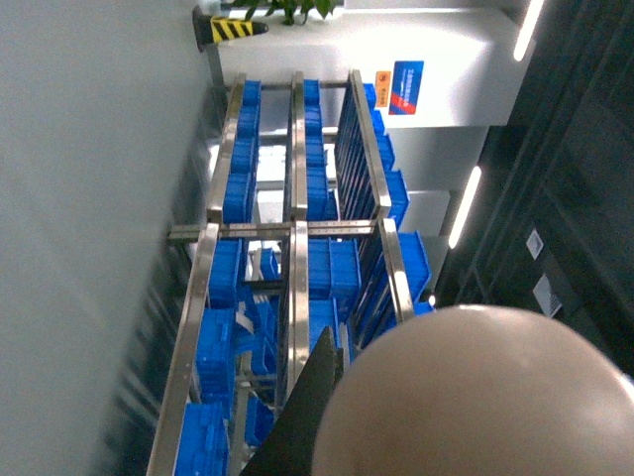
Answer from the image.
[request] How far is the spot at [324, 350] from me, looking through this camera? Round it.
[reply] Somewhere near 4 in.
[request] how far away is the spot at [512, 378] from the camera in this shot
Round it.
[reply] Roughly 3 in.
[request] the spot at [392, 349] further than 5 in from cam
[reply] nope
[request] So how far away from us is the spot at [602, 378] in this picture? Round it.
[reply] About 3 in.
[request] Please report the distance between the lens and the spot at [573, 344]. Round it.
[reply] About 3 in from the camera.
